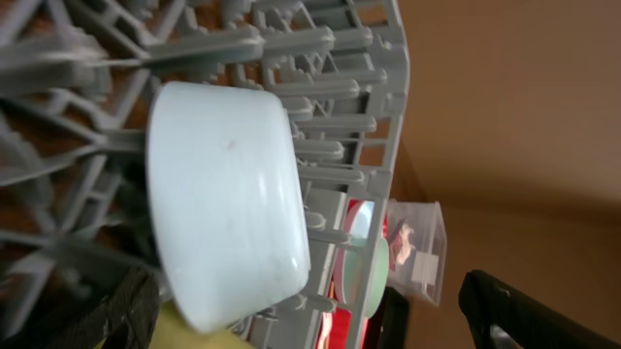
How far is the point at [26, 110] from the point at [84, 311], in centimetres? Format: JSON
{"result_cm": 10.8}

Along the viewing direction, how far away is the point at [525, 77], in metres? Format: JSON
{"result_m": 0.482}

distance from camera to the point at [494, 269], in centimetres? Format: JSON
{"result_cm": 99.8}

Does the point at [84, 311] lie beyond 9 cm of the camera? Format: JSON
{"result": false}

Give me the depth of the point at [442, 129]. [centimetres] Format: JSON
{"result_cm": 67.1}

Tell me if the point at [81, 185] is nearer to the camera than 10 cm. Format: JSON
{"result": false}

